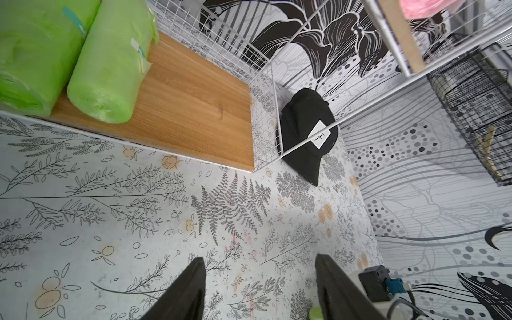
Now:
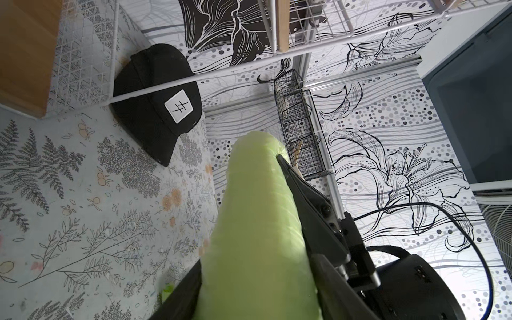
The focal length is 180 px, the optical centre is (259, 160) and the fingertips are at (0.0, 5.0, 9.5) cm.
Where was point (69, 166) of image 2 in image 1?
[266, 196]
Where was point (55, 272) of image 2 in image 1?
[271, 260]
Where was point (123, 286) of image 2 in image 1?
[303, 279]
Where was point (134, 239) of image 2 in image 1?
[305, 245]
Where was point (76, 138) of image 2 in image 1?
[266, 178]
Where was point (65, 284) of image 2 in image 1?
[275, 269]
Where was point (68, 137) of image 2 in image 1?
[263, 178]
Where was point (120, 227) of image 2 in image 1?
[295, 235]
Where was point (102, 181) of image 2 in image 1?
[281, 203]
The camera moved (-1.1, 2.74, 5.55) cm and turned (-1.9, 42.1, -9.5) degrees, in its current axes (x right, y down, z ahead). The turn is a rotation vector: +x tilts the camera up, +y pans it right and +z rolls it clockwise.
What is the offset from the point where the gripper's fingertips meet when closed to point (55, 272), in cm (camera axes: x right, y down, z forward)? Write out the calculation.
In image 1: (271, 260)
Lens distortion: small, but non-square pixels can throw off triangulation
Depth ≈ 16.9 cm
Right of the camera ≈ -19.2 cm
Down from the camera ≈ 9.8 cm
Offset = (right, down, depth) - fingertips = (-19.2, 9.8, 16.9) - (0.0, 5.0, 9.5) = (-19.2, 4.8, 7.4) cm
Would the fingertips close on that exact spot? no
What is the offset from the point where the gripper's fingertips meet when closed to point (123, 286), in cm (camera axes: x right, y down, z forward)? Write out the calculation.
In image 1: (303, 279)
Lens distortion: small, but non-square pixels can throw off triangulation
Depth ≈ 23.6 cm
Right of the camera ≈ -17.9 cm
Down from the camera ≈ 15.4 cm
Offset = (right, down, depth) - fingertips = (-17.9, 15.4, 23.6) - (0.0, 5.0, 9.5) = (-17.9, 10.4, 14.1) cm
Would the fingertips close on that exact spot? no
